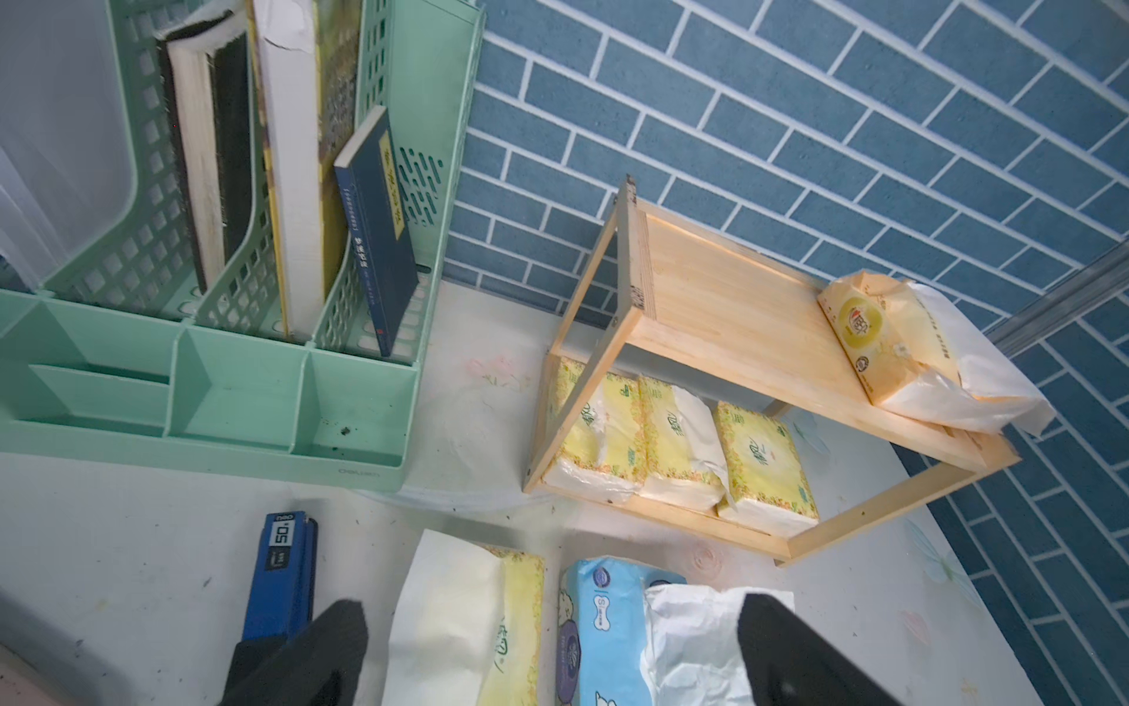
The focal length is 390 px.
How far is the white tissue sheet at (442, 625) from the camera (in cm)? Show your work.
Actual span ≈ 6.9 cm
Opposite edges: (394, 615), (495, 637)
Span in the image = sqrt((495 - 394)^2 + (637 - 615)^2) = 103 px
Distance from the camera = focal length * actual span / span in the image = 390 * 6.9 / 103 = 26.1 cm
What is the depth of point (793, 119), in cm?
41.2
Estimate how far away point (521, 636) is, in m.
0.276
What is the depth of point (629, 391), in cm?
42.7
